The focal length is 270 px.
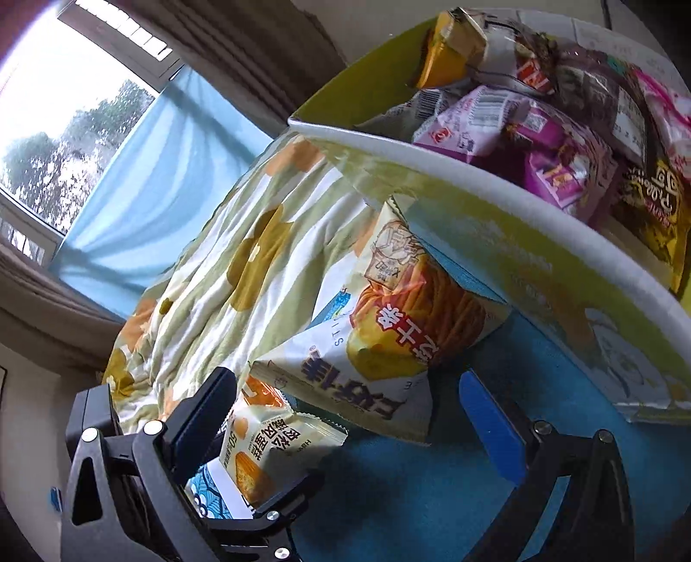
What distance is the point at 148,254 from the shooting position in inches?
43.07

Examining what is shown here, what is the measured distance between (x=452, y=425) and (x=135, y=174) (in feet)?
4.792

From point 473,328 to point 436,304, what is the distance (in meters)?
0.034

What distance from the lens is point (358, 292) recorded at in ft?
0.494

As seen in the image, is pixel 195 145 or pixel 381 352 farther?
pixel 195 145

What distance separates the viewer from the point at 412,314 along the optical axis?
0.129 meters

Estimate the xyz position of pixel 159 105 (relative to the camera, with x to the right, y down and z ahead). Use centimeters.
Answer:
(-88.4, -88.7, 76.3)

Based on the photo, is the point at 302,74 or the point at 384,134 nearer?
the point at 384,134

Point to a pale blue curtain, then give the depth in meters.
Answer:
(143, 190), 0.932 meters

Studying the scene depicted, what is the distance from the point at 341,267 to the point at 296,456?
0.373 m

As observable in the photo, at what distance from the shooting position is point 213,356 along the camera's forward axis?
0.613 m

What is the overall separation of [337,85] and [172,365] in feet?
2.881

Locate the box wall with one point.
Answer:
(496, 233)

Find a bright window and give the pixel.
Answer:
[64, 95]

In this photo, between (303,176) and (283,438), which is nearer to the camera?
(283,438)

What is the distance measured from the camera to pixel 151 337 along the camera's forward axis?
2.599 ft

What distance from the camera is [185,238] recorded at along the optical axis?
1180mm

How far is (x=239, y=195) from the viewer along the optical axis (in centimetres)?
82.4

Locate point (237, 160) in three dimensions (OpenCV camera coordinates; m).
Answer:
(-0.569, -0.695, 1.172)

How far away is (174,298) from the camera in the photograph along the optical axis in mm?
798
